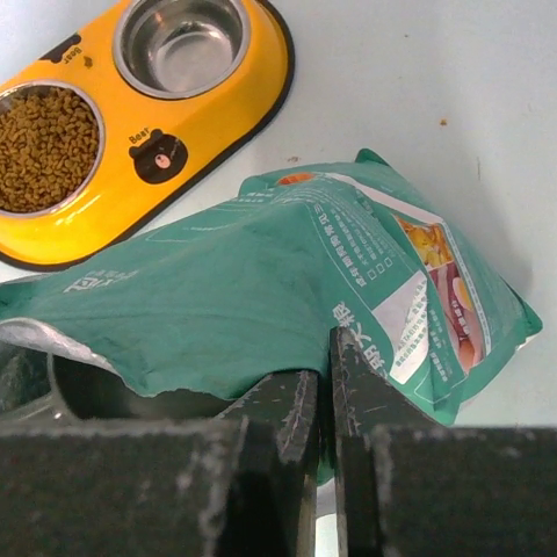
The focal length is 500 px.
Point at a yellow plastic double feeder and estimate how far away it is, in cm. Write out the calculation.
Pixel: (175, 66)
Endpoints: (65, 41), (177, 195)
Apparent size = √((177 - 65)² + (195 - 41)²) = 190 px
Real size ≈ 18.7 cm
Distance from the camera = focal length × real size / apparent size = 500 × 18.7 / 190 = 49.2 cm
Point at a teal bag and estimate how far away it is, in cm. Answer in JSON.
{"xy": [200, 308], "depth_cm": 12.7}
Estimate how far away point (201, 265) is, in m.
0.143
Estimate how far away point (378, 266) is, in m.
0.180
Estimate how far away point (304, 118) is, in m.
0.502
